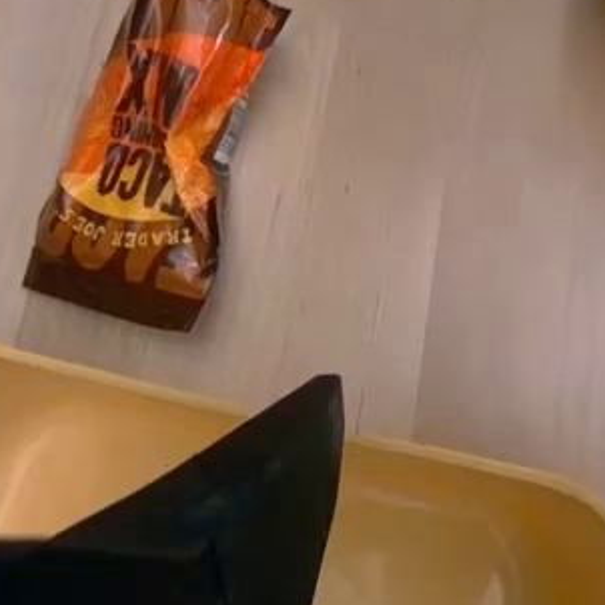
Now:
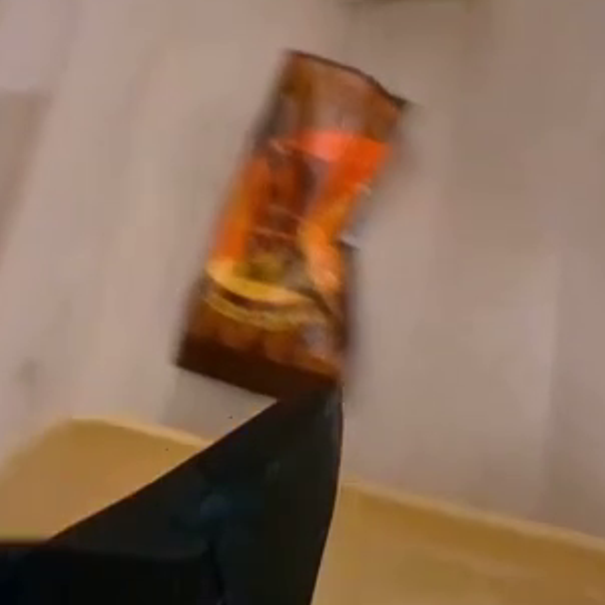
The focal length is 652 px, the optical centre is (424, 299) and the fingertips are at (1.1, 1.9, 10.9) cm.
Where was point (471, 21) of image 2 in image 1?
out of view
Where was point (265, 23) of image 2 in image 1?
out of view
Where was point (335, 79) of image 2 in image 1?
out of view
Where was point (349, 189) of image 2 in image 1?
[222, 101]
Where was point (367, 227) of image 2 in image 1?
[239, 140]
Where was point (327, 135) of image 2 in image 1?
[196, 39]
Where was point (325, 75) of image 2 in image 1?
out of view
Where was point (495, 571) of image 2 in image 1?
[395, 505]
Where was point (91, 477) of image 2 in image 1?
out of view
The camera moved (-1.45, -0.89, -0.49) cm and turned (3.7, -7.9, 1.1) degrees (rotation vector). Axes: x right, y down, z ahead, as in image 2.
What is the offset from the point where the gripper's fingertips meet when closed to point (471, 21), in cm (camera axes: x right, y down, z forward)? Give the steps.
Same point in image 1: out of view, so can't triangulate
Depth by eye ≈ 27.2 cm
Right of the camera = (x - centre x) × depth / focal length = (471 - 424) × 27.2 / 652 = 2.0 cm
Down from the camera = (y - centre y) × depth / focal length = (21 - 299) × 27.2 / 652 = -11.6 cm
From the fingertips = (right, down, depth) - fingertips = (2.0, -11.6, 27.2) - (1.1, 1.9, 10.9) = (0.9, -13.5, 16.3) cm
Between the fingers? no
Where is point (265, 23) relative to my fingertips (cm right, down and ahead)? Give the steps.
Same point in image 1: out of view, so can't triangulate
Depth by eye ≈ 29.0 cm
Right of the camera = (x - centre x) × depth / focal length = (265 - 424) × 29.0 / 652 = -7.1 cm
Down from the camera = (y - centre y) × depth / focal length = (23 - 299) × 29.0 / 652 = -12.3 cm
From the fingertips = (right, down, depth) - fingertips = (-7.1, -12.3, 29.0) - (1.1, 1.9, 10.9) = (-8.2, -14.2, 18.1) cm
Between the fingers? no
